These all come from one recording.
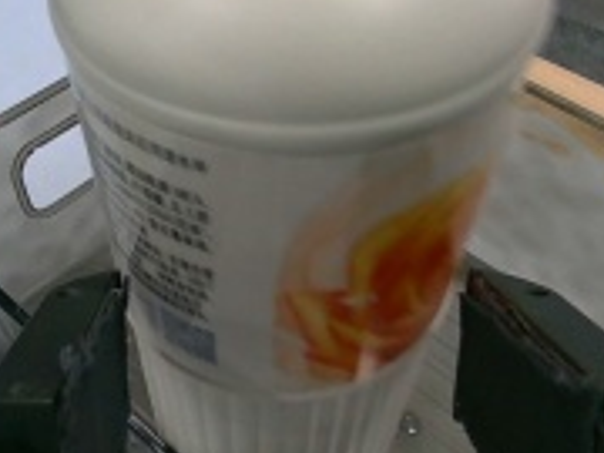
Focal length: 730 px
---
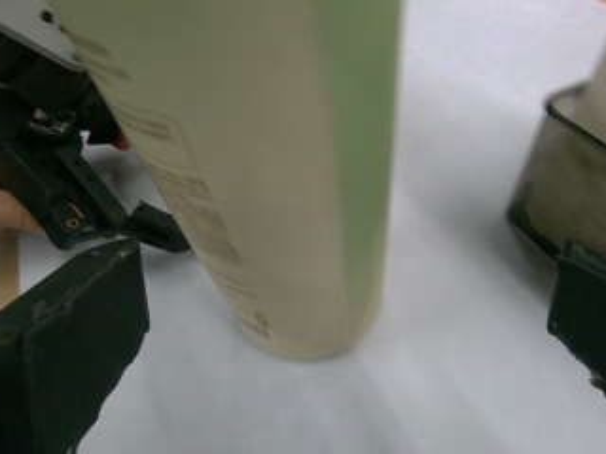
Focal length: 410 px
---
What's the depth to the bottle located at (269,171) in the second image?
Roughly 9.7 centimetres.
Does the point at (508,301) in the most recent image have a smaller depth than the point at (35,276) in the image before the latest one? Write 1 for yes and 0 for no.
1
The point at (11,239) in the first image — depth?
Roughly 22.4 centimetres.
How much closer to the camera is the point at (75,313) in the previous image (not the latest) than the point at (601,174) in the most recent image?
7.8 centimetres.
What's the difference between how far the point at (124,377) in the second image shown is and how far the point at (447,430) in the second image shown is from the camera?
Roughly 3.2 centimetres.
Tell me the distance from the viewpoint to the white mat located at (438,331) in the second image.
Roughly 20.0 centimetres.
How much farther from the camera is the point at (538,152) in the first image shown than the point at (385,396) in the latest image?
5.1 centimetres.
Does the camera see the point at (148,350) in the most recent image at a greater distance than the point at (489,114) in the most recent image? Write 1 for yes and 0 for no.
0
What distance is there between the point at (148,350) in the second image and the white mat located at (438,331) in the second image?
Roughly 14.7 centimetres.
